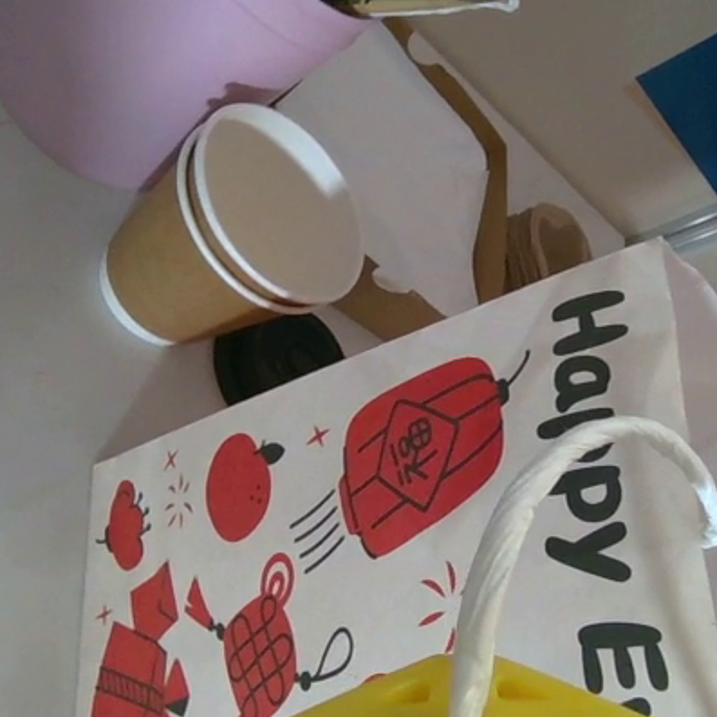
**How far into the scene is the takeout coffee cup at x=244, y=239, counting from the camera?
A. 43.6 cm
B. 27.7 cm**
B.

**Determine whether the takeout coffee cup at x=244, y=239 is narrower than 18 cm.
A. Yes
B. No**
A.

